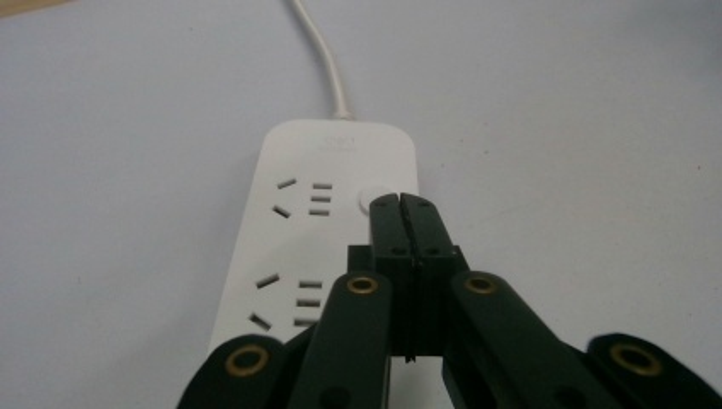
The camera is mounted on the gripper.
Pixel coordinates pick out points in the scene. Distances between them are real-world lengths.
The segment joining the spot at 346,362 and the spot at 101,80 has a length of 10.2 inches.
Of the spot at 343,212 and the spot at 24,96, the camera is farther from the spot at 24,96.
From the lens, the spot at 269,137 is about 6.5 inches away.
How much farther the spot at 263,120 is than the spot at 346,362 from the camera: 6.3 inches.
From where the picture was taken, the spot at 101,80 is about 9.1 inches away.
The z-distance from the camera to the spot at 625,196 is 7.5 inches.
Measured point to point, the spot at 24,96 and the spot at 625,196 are 13.6 inches apart.
